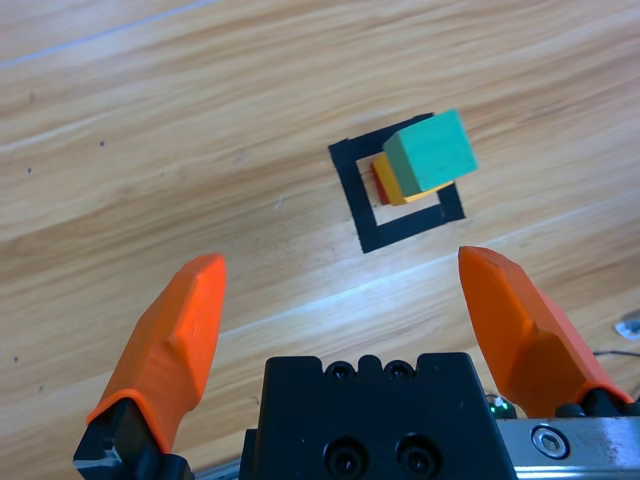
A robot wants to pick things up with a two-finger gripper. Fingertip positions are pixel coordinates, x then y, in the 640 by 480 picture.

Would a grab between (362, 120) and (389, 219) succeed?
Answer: No

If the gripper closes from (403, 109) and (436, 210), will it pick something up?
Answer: Yes

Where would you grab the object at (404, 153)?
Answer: [[409, 109], [433, 208]]

